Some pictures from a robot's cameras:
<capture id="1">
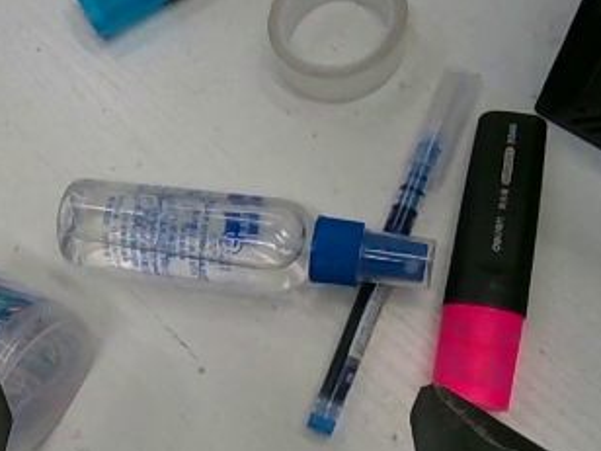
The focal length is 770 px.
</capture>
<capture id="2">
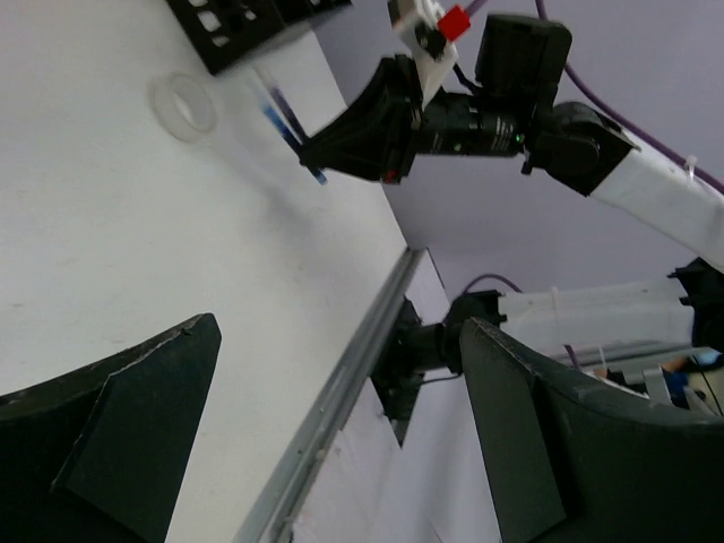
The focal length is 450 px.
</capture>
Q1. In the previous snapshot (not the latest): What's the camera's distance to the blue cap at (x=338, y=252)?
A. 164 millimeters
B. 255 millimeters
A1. B

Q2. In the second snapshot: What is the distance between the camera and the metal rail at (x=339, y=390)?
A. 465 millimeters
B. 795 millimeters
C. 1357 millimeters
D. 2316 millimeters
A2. A

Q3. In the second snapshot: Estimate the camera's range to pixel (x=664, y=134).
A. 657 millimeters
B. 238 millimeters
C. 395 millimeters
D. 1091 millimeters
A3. A

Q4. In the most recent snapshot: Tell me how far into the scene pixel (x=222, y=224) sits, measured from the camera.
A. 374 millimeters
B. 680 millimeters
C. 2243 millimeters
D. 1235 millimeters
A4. A

